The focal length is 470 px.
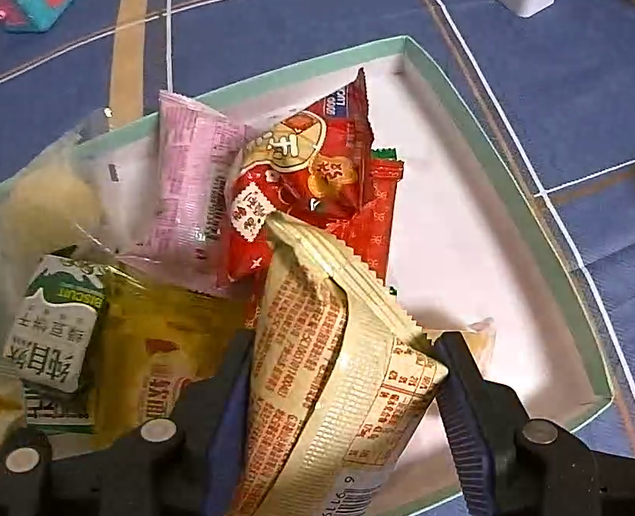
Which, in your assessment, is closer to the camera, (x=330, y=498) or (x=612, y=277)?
(x=330, y=498)

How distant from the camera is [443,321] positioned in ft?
0.731

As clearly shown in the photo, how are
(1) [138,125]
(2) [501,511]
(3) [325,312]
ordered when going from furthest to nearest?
(1) [138,125], (3) [325,312], (2) [501,511]

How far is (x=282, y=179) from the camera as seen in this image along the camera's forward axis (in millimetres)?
172

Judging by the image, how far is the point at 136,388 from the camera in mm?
176

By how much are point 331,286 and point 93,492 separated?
0.061 meters

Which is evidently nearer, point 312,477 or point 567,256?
point 312,477

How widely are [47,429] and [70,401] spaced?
0.030 meters

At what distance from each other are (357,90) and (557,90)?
172mm

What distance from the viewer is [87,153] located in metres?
0.231

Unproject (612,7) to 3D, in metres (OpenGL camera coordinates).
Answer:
(0.249, 0.208, -0.300)

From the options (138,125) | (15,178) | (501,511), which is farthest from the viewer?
(138,125)

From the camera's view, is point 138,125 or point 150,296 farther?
point 138,125

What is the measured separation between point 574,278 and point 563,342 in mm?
42

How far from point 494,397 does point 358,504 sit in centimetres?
4.3

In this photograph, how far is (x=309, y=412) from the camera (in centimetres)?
9.3

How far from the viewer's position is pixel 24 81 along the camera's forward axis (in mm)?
315

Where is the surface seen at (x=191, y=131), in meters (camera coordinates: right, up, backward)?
(-0.063, 0.062, -0.224)

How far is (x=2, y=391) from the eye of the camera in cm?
13.4

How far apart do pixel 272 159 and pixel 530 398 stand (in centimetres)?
16.1

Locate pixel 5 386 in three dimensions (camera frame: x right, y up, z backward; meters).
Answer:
(-0.110, -0.048, -0.137)

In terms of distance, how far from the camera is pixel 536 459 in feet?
0.224

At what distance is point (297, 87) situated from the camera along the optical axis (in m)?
0.266
